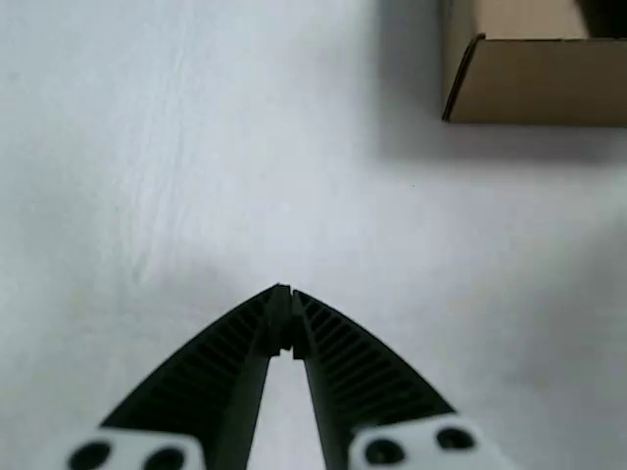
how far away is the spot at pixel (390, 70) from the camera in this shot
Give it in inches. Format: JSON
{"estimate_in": 8.4}
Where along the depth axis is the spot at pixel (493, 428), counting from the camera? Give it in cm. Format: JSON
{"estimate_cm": 15.8}
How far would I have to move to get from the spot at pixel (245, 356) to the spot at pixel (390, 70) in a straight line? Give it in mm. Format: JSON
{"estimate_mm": 163}
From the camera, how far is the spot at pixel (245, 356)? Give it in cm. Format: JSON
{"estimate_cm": 9.9}
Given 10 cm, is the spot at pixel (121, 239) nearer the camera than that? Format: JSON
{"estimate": false}
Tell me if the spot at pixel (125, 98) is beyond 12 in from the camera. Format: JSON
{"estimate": false}
